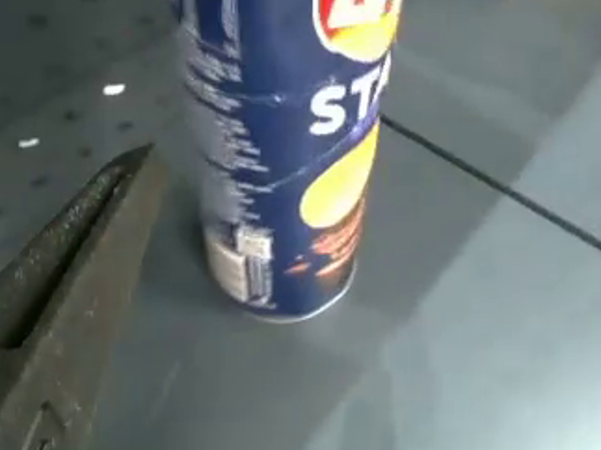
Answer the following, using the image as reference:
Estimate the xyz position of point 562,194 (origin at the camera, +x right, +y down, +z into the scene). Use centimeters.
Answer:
(12.5, -1.4, 28.3)

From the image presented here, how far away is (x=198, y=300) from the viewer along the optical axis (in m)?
0.242

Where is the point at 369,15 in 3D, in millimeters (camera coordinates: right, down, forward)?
(17, -51, 149)

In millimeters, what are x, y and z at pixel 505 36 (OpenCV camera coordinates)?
(125, -115, 363)

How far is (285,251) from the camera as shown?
212 mm

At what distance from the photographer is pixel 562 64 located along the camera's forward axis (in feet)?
1.150

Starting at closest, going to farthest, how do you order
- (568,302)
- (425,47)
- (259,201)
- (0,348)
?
(0,348) < (259,201) < (568,302) < (425,47)

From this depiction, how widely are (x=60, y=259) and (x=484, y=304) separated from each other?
0.618ft

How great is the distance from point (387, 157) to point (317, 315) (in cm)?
9.0

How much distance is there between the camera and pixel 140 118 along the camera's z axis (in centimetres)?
28.8

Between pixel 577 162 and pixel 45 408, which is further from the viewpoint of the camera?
pixel 577 162

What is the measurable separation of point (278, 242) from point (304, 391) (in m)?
0.057

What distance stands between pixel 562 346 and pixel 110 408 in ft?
0.560

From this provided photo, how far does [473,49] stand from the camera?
35.1 cm

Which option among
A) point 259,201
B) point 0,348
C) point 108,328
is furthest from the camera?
point 259,201

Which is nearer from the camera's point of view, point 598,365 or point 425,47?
point 598,365

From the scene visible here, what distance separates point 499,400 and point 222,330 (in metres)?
0.107

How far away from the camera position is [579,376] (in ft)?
0.755

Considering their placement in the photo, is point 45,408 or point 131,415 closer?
point 45,408

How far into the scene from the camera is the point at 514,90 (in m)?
0.330

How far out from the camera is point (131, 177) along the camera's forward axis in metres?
0.117

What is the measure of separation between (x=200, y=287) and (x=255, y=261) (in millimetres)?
38

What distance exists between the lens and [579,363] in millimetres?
233
